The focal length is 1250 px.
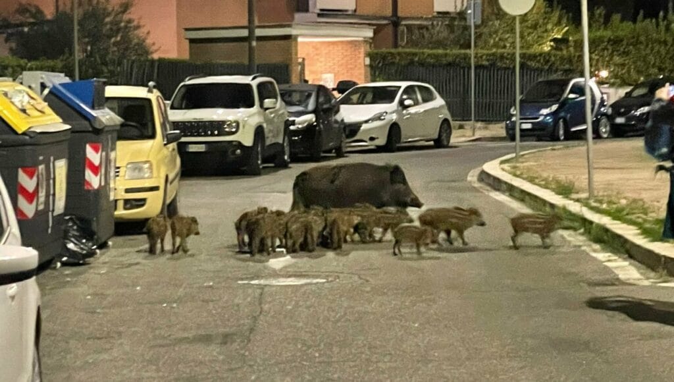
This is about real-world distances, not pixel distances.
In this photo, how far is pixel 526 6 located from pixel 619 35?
67.8 ft

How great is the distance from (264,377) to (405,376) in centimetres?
83

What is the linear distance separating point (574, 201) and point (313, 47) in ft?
96.8

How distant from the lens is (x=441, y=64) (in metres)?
40.1

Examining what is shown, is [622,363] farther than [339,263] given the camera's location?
No

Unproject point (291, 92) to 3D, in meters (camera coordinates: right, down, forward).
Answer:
(-0.96, -2.06, 26.20)

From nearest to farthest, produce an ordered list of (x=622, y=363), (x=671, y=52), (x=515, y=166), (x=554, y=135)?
(x=622, y=363), (x=515, y=166), (x=554, y=135), (x=671, y=52)

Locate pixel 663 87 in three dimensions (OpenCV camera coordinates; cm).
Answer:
(250, -80, 960)

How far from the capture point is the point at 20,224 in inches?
409

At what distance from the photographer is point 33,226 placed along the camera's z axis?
10477 mm

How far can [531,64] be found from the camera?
4069 centimetres

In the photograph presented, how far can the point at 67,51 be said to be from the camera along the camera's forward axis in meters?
40.6

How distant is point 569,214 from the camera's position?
14312 millimetres

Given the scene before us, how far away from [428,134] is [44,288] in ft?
63.6

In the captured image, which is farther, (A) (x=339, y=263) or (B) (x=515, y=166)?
(B) (x=515, y=166)

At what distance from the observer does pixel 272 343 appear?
829 centimetres

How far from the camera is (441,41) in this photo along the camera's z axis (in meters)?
43.6

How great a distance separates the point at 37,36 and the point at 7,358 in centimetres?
3935

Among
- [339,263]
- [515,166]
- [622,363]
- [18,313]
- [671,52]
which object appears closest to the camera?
[18,313]

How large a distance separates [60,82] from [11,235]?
7183 mm

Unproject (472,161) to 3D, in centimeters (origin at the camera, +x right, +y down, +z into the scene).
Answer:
(267, -59, 2475)

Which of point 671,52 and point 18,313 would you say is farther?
point 671,52

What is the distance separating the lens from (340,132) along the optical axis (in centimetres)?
2589
